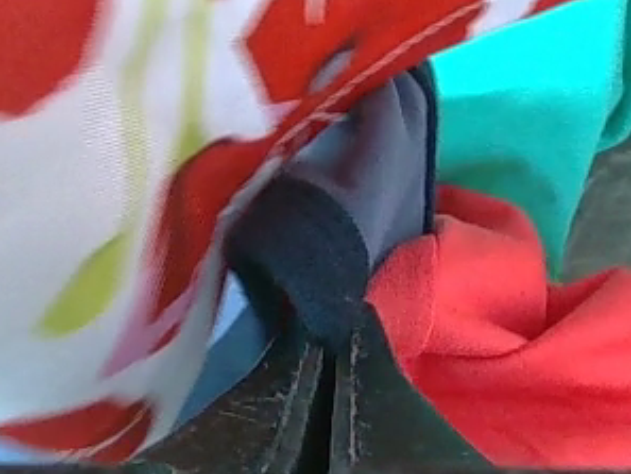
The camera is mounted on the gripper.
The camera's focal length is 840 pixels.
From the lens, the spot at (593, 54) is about 191 millimeters away.
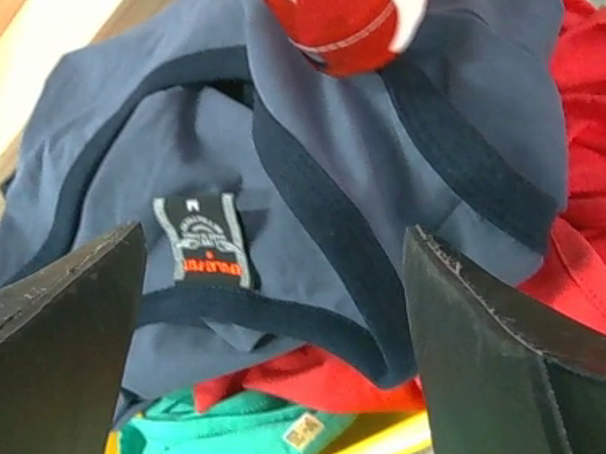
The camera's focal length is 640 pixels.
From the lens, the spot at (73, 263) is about 115 millimeters away.
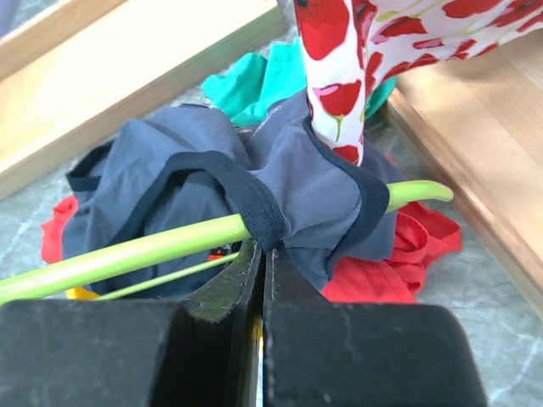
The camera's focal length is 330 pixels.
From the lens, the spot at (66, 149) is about 496 millimeters away.
